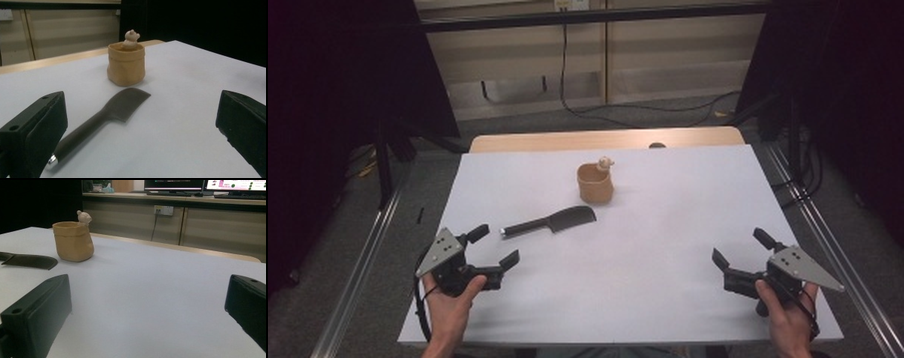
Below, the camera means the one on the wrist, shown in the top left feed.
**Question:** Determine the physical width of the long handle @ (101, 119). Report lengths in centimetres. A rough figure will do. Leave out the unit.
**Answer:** 2

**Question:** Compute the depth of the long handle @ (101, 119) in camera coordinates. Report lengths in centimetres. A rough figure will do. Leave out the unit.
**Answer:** 25

